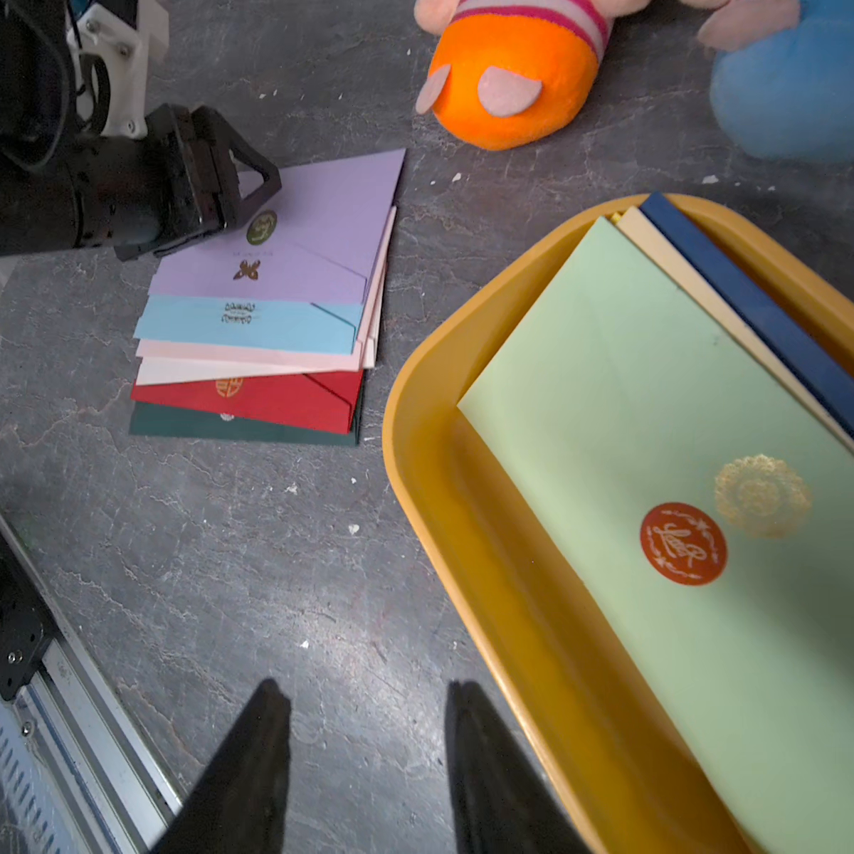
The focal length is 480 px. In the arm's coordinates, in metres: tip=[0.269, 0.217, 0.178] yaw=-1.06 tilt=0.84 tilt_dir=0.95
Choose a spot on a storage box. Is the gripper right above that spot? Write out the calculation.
Storage box: at (425, 518)
Where the gripper would land: (490, 641)
Gap right in the picture ≈ -0.025 m
Gap up in the picture ≈ 0.045 m
Picture right, in the arm's axes = (cos(yaw), sin(yaw)) = (cos(-1.06), sin(-1.06)) = (0.489, -0.872)
Picture up, in the arm's axes = (-sin(yaw), cos(yaw)) = (0.872, 0.489)
Move = gap right · picture right + gap up · picture up = -0.025 · (0.489, -0.872) + 0.045 · (0.872, 0.489) = (0.027, 0.044) m
Goal = tip + move = (0.269, 0.217) + (0.027, 0.044) = (0.296, 0.261) m
Distance to move = √(0.027² + 0.044²) = 0.052 m
Lined up (within 0.02 m)? 0.052 ≥ 0.02, so no
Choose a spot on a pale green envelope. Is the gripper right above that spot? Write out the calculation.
Pale green envelope: at (640, 384)
Where the gripper would land: (490, 641)
Gap right in the picture ≈ 0.062 m
Gap up in the picture ≈ 0.089 m
Picture right, in the arm's axes = (cos(yaw), sin(yaw)) = (cos(-1.06), sin(-1.06)) = (0.489, -0.872)
Picture up, in the arm's axes = (-sin(yaw), cos(yaw)) = (0.872, 0.489)
Move = gap right · picture right + gap up · picture up = 0.062 · (0.489, -0.872) + 0.089 · (0.872, 0.489) = (0.108, -0.011) m
Goal = tip + move = (0.269, 0.217) + (0.108, -0.011) = (0.377, 0.206) m
Distance to move = √(0.108² + (-0.011)²) = 0.109 m
Lined up (within 0.02 m)? 0.109 ≥ 0.02, so no
